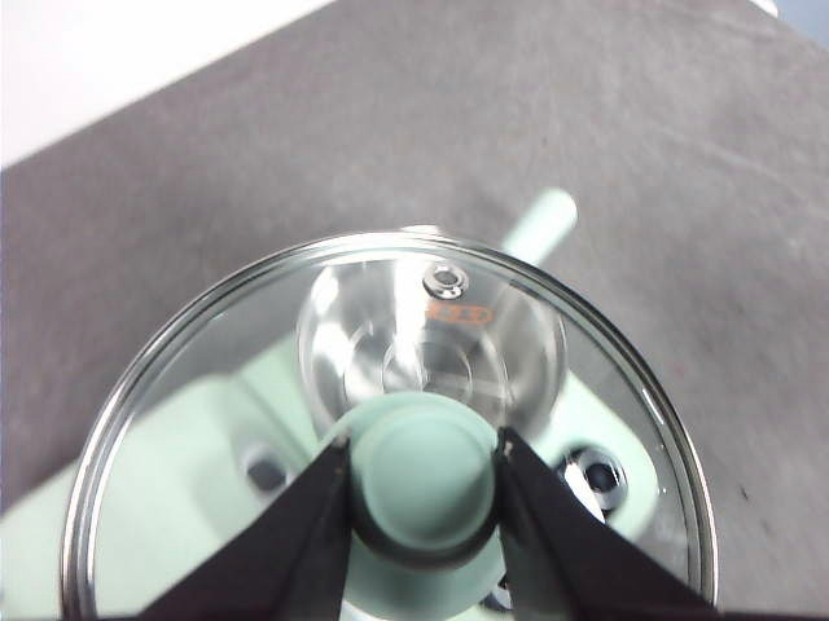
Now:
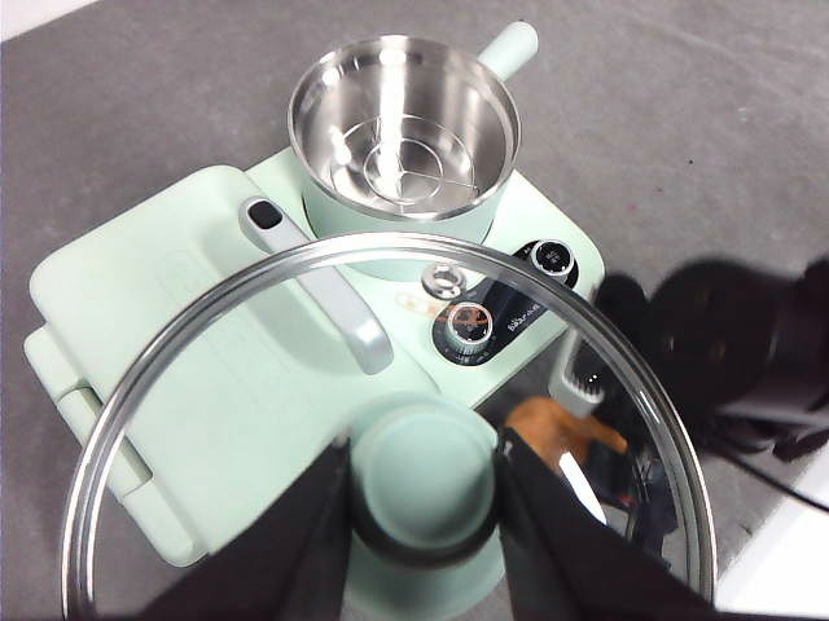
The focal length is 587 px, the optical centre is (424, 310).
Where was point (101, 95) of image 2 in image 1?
[80, 251]
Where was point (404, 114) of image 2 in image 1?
[428, 311]
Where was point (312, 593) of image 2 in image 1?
on the gripper
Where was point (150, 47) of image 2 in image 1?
[136, 189]
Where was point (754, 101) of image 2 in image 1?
[805, 232]
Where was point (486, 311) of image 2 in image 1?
hidden
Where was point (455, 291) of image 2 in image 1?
hidden
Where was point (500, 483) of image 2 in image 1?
on the gripper
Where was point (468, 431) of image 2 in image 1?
moved
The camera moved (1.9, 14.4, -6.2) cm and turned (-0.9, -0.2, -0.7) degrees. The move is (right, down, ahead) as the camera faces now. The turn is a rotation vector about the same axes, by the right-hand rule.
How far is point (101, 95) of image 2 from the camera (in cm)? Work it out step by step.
In image 1: (80, 251)
Lens distortion: small
Corrected for the turn = (80, 251) rotated by (0.9, 0.2, 0.7) degrees = (83, 238)
Parallax in y = 238 − 95 = 143 px
Pixels from centre = 238 − 310 = -72 px
Depth = (focal length × move down − pixels from centre × move ahead) ÷ parallax = (587 × 14.4 − (-72) × (-6.2)) ÷ 143 = (8452.8 − 446.4) ÷ 143 = 8006.4 ÷ 143 = 56.0 cm
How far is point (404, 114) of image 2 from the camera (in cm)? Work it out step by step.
In image 1: (428, 311)
Lens distortion: small
Corrected for the turn = (428, 311) rotated by (0.9, 0.2, 0.7) degrees = (430, 302)
Parallax in y = 302 − 114 = 188 px
Pixels from centre = 302 − 310 = -8 px
Depth = (focal length × move down − pixels from centre × move ahead) ÷ parallax = (587 × 14.4 − (-8) × (-6.2)) ÷ 188 = (8452.8 − 49.6) ÷ 188 = 8403.2 ÷ 188 = 44.7 cm
